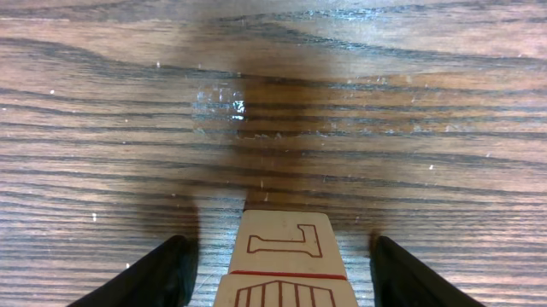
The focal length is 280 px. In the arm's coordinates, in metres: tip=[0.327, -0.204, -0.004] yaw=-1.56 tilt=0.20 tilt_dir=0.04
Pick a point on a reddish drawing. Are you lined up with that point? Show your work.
Reddish drawing: pixel (259, 244)
Going straight down, the gripper lands at: (271, 245)
Gap right in the picture: about -0.004 m
Gap up in the picture: about 0.012 m
Picture right, in the arm's axes = (cos(yaw), sin(yaw)) = (cos(-1.56), sin(-1.56)) = (0.011, -1.000)
Picture up, in the arm's axes = (-sin(yaw), cos(yaw)) = (1.000, 0.011)
Move = gap right * picture right + gap up * picture up = -0.004 * (0.011, -1.000) + 0.012 * (1.000, 0.011) = (0.012, 0.004) m
New position = tip + move = (0.327, -0.204) + (0.012, 0.004) = (0.339, -0.200) m
Length of the move = sqrt(0.012^2 + 0.004^2) = 0.013 m
Lined up (within 0.02 m)? 0.013 < 0.02, so yes
